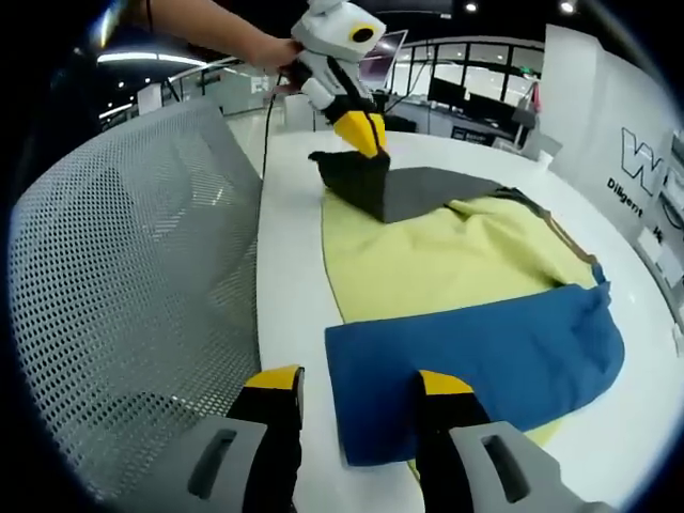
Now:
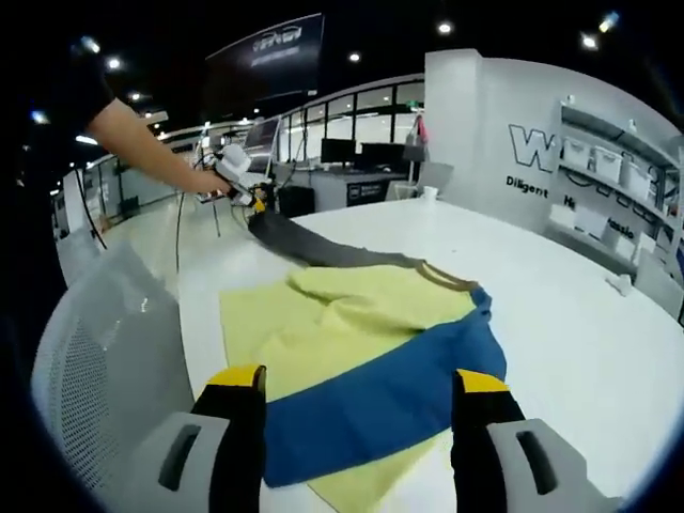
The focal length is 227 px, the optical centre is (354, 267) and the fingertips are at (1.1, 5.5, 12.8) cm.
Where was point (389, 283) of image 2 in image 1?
[527, 221]
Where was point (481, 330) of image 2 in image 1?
[604, 312]
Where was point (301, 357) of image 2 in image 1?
[431, 266]
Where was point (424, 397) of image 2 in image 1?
[565, 363]
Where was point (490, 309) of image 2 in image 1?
[609, 293]
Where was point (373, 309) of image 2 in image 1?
[525, 238]
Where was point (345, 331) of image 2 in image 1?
[487, 253]
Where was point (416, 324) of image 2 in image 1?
[559, 275]
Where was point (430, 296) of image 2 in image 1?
[563, 251]
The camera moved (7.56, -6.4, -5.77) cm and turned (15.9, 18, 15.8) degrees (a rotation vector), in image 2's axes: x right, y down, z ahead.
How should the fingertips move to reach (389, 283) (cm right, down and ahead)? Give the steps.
Same point in image 1: (527, 221)
Lens distortion: too large to triangulate
Depth by eye ~ 38.5 cm
Right of the camera = (x - centre x) * depth / focal length = (389 - 354) * 38.5 / 227 = 5.9 cm
Down from the camera = (y - centre y) * depth / focal length = (283 - 267) * 38.5 / 227 = 2.7 cm
Offset = (right, down, depth) - fingertips = (5.9, 2.7, 38.5) - (1.1, 5.5, 12.8) = (4.8, -2.8, 25.7) cm
Is that point where the fingertips would close? no
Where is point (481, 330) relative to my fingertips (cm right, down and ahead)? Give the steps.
Same point in image 1: (604, 312)
Lens distortion: too large to triangulate
Depth by eye ~ 25.4 cm
Right of the camera ~ 16.5 cm
Down from the camera ~ 8.2 cm
Offset = (right, down, depth) - fingertips = (16.5, 8.2, 25.4) - (1.1, 5.5, 12.8) = (15.4, 2.7, 12.6) cm
Is that point where the fingertips would close? no
